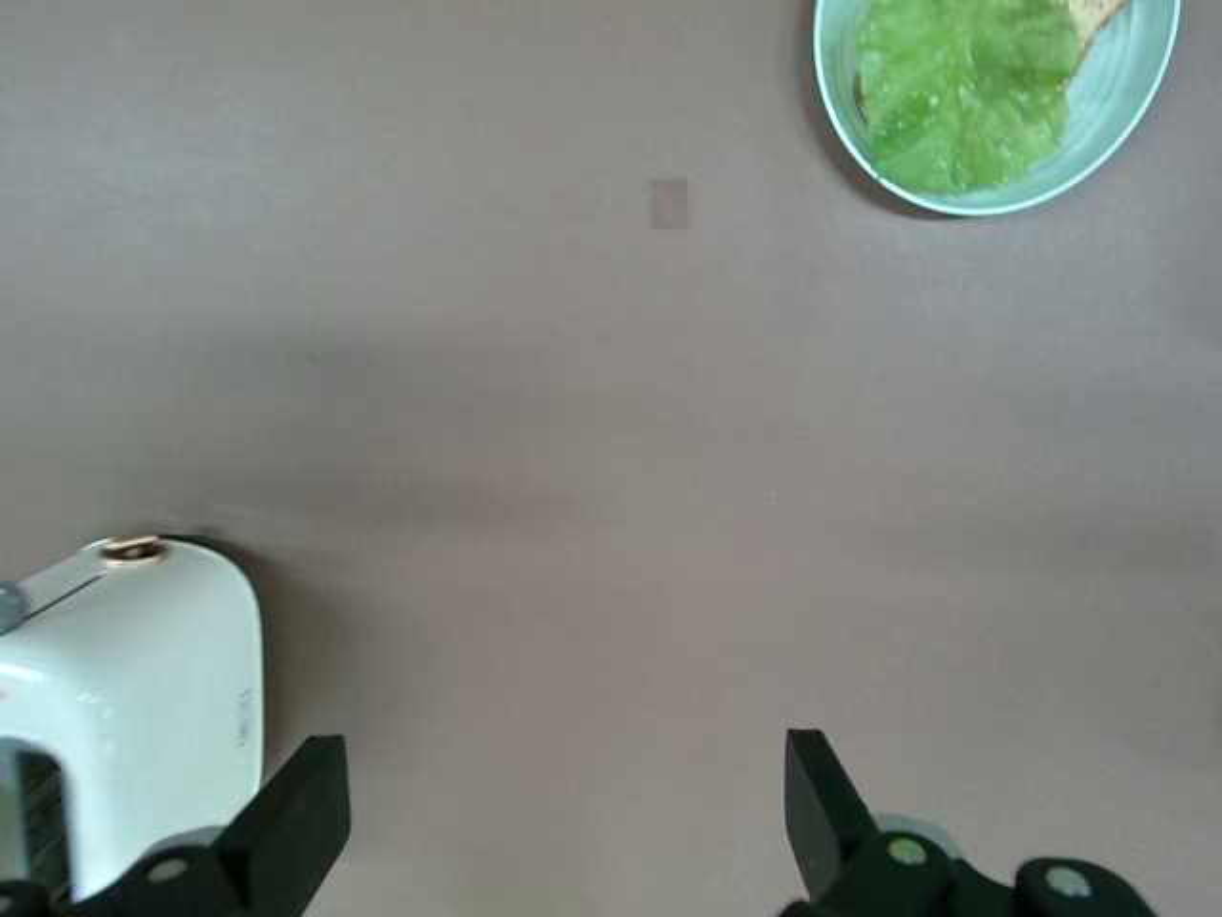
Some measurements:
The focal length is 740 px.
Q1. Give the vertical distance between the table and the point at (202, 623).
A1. about 67 mm

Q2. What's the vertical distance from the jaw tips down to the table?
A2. about 340 mm

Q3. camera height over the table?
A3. about 482 mm

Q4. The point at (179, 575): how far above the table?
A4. about 50 mm

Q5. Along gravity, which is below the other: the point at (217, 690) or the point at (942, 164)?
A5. the point at (942, 164)

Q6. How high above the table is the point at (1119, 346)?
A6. about 0 mm

